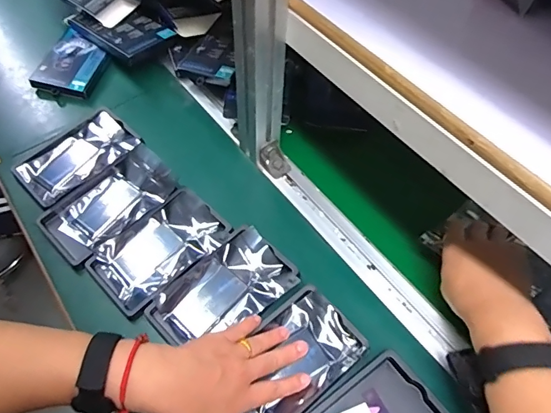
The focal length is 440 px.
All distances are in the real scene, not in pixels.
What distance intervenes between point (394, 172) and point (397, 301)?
20.9cm

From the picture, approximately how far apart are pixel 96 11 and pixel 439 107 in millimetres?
570

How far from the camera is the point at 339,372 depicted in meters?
0.46

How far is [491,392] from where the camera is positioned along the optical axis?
373mm

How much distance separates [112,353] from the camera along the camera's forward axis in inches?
13.99

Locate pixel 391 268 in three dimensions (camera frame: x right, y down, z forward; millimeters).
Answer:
(138, 75, 541)

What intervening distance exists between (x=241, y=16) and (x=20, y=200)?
0.37 meters

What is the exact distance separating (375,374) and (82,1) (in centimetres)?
68.1

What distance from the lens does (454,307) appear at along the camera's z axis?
44.6 centimetres

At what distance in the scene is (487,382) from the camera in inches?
14.99

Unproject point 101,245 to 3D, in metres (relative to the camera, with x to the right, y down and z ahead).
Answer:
(-0.207, 0.047, 0.509)

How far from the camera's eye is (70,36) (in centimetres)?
69.7

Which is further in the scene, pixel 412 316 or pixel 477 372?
pixel 412 316

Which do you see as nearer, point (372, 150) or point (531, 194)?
point (531, 194)

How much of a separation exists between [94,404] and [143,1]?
0.59m

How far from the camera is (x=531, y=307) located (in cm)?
41.2

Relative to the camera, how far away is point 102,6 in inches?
26.93

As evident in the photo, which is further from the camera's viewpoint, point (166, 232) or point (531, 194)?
point (166, 232)

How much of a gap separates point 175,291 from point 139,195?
0.14 metres

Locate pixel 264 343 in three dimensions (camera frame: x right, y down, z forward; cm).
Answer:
(-1.2, 13.9, 44.8)

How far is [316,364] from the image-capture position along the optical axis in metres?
0.46

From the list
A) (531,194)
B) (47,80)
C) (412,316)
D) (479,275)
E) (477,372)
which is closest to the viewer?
(531,194)

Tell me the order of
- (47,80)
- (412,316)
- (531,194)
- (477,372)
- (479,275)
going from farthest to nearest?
1. (47,80)
2. (412,316)
3. (479,275)
4. (477,372)
5. (531,194)
